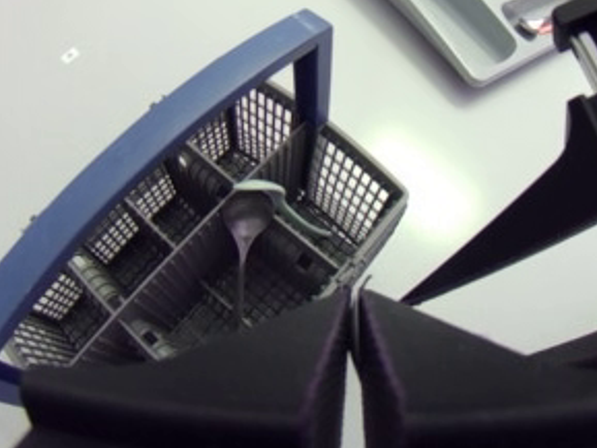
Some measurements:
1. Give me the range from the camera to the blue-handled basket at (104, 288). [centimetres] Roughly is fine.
I'd say 26 cm.
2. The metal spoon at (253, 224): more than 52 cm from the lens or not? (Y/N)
N
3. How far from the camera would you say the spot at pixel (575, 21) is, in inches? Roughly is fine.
Depth: 4 in.
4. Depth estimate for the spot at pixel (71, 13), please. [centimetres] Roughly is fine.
Approximately 45 cm.
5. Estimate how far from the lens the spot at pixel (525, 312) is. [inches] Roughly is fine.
Maybe 14 in.
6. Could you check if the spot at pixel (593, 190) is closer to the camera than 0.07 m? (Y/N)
N
